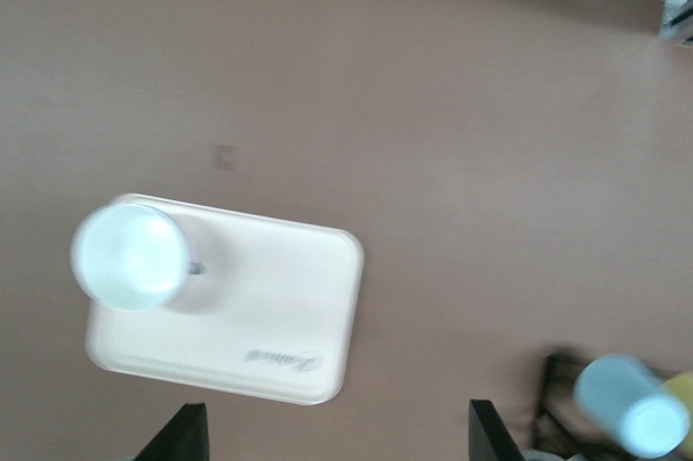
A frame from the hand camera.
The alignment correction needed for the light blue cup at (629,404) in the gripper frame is 255 mm right and 111 mm down.
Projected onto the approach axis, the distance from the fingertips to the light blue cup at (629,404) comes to 239 mm.
